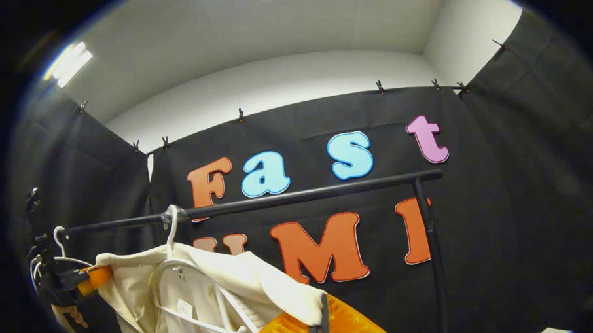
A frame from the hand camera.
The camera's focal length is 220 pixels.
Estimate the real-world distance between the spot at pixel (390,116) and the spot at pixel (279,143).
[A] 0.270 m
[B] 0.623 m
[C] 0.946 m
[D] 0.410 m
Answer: B
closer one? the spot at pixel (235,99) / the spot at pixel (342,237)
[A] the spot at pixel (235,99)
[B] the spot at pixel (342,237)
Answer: B
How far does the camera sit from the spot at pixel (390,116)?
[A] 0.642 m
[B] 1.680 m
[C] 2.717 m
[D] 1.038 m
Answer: D
